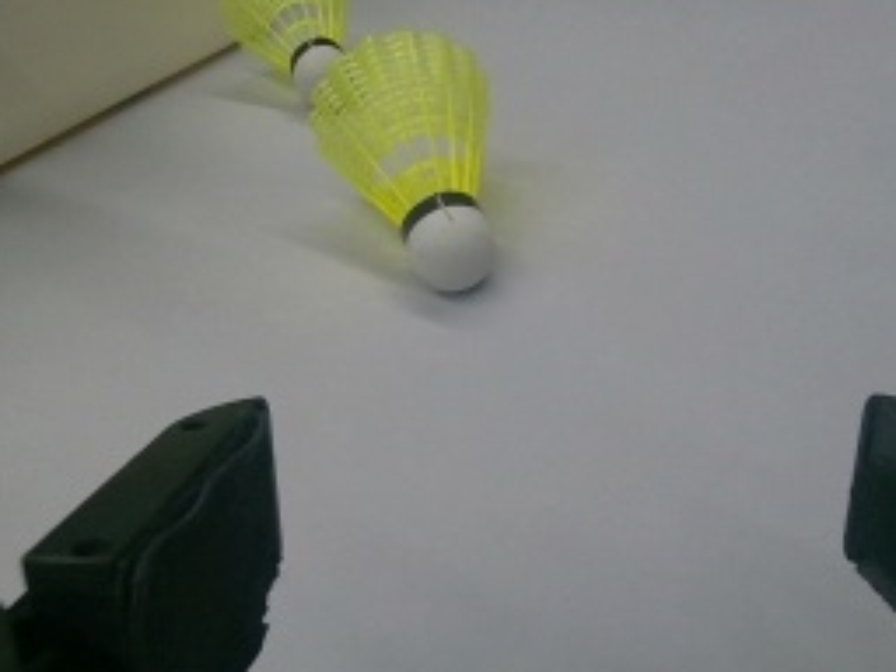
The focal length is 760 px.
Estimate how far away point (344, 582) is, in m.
0.17
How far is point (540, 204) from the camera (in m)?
0.27
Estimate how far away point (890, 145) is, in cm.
27.3
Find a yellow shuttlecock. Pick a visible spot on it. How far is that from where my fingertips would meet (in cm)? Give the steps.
Where the fingertips would meet: at (559, 432), depth ≈ 11.2 cm
Yellow shuttlecock: at (400, 117), depth ≈ 23.9 cm
Forward = object depth − fingertip depth = 23.9 − 11.2 = 12.7 cm
Right of the fingertips ≈ -4.0 cm
Down from the fingertips ≈ -9.2 cm
Straight-line distance = √(forward² + right² + down²) = √(12.7² + (-4.0)² + (-9.2)²) = 16.2 cm
